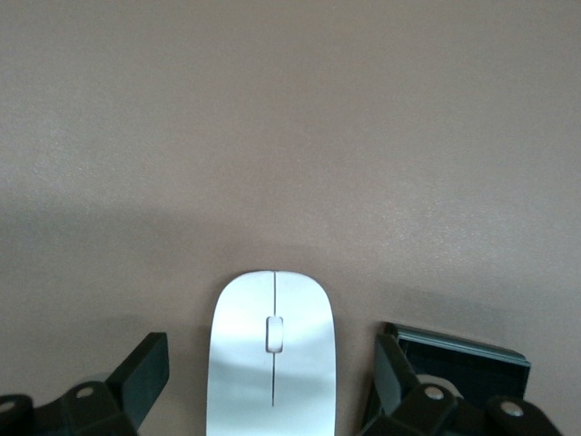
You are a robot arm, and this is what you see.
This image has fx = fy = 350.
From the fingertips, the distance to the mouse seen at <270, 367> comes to 0.018 m.
